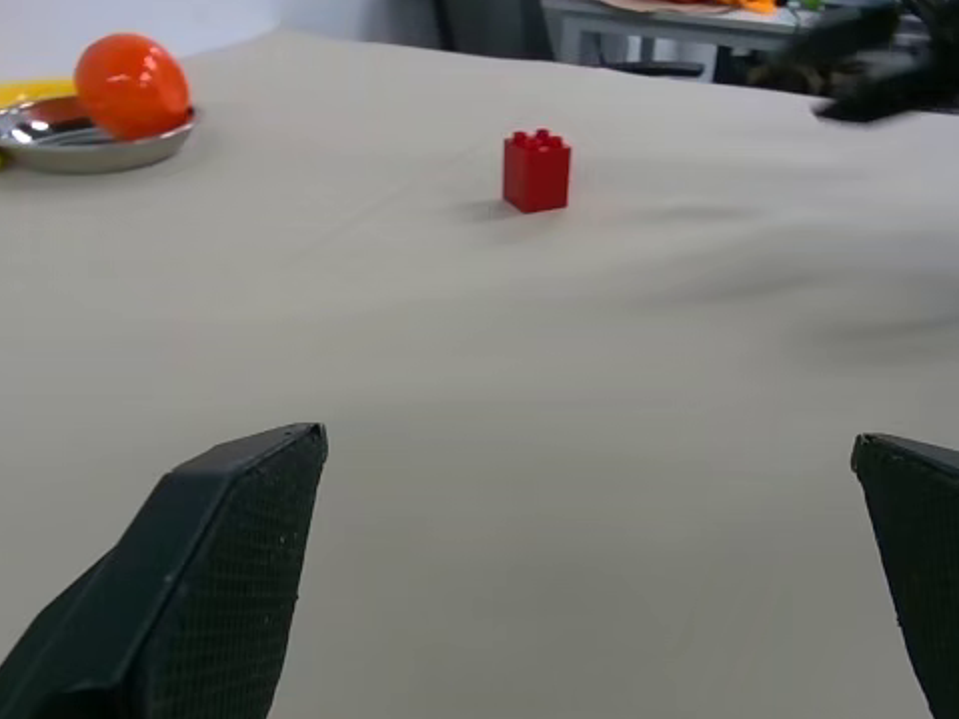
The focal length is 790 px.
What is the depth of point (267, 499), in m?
0.082
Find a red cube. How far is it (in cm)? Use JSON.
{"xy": [539, 159], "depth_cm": 46.6}
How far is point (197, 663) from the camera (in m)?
0.065
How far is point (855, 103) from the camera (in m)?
0.411
